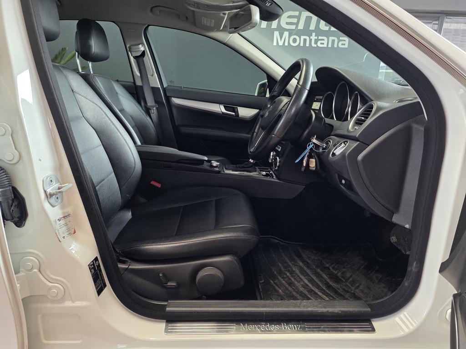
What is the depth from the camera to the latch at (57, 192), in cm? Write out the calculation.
Edge pixels: (68, 183), (53, 207)
True size parallel to the image plane ≈ 5.7 cm
Size in pixels = sqrt((68 - 53)^2 + (207 - 183)^2) = 28 px
Focal length ≈ 310 px
Distance = focal length * true size / size in pixels = 310 * 5.7 / 28 = 63.1 cm
